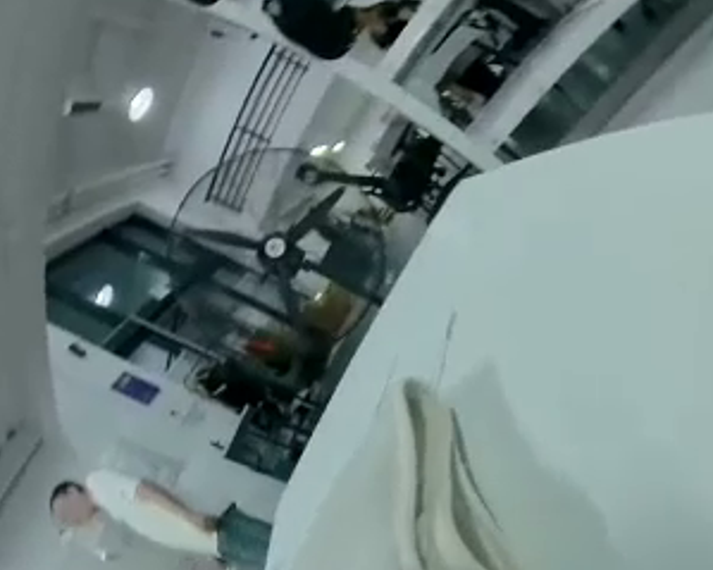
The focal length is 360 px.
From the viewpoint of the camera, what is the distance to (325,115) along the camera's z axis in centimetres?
678.8

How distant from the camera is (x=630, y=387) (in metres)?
0.090

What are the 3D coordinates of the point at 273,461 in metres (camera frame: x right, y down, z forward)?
(-0.902, 1.679, 3.340)

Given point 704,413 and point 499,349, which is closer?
point 704,413

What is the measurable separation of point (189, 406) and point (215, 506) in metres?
1.404

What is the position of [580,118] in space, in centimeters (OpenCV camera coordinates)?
(96.1, -84.6, 150.9)

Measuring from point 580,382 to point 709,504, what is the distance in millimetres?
67

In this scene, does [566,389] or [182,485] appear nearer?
[566,389]

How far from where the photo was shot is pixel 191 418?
11.582 feet

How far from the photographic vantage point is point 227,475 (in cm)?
274.0

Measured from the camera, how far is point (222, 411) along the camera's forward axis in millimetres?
3786

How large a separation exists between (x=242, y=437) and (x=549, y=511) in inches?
148.75

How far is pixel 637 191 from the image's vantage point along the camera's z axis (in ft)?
0.475

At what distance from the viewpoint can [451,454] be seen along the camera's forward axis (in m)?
0.151

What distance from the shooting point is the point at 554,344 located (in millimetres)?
140

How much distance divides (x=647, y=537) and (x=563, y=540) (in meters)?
0.029

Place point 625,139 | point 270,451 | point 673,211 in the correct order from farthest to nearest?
1. point 270,451
2. point 625,139
3. point 673,211

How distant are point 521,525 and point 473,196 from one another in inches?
15.59

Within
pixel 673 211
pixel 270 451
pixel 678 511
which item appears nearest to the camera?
pixel 678 511

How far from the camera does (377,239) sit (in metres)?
1.424

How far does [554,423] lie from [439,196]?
2.814m

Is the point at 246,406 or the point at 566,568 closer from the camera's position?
the point at 566,568

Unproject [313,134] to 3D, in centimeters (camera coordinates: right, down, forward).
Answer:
(-82.7, -275.1, 697.8)
